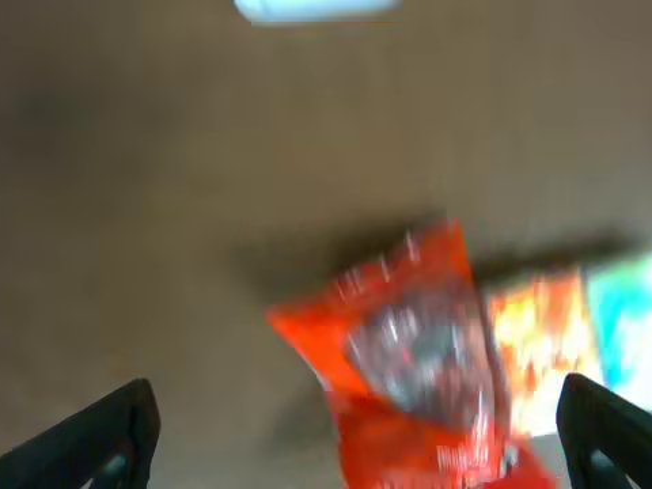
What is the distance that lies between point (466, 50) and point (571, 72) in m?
0.056

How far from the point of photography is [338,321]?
20.1cm

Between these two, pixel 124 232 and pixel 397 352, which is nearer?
pixel 397 352

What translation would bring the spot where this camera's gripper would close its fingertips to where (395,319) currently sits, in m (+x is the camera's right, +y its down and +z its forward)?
(0.026, 0.001, 0.107)

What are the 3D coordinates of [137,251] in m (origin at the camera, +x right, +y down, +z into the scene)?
(-0.099, 0.004, 0.241)

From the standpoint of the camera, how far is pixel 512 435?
0.206 metres

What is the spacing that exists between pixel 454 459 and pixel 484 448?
0.016 metres

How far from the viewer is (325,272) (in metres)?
0.235

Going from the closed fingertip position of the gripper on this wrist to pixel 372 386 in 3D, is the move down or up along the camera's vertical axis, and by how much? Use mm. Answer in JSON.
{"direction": "down", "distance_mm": 31}

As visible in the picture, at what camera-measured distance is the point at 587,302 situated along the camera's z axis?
0.199 meters

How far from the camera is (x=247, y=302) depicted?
0.239 metres

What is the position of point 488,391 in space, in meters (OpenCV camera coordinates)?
(0.077, 0.070, 0.204)

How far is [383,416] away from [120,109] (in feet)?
0.664

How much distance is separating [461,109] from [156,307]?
191mm

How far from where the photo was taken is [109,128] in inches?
9.29

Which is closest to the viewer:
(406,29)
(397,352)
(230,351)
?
(397,352)

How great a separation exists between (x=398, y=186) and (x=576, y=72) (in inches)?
4.31

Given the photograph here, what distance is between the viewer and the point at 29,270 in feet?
0.806

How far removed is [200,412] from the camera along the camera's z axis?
0.246m

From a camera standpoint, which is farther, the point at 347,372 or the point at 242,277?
the point at 242,277

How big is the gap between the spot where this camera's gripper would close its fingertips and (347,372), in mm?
110

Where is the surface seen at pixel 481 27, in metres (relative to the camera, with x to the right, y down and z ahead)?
(0.080, -0.111, 0.219)

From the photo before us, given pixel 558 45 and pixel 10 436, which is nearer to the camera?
pixel 558 45

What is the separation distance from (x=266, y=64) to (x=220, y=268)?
4.25 inches

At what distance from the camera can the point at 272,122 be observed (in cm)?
23.0

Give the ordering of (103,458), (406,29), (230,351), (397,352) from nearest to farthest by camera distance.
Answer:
(103,458), (397,352), (406,29), (230,351)

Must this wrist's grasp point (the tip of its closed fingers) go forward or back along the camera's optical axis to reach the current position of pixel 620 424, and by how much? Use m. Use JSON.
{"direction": "back", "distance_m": 0.024}
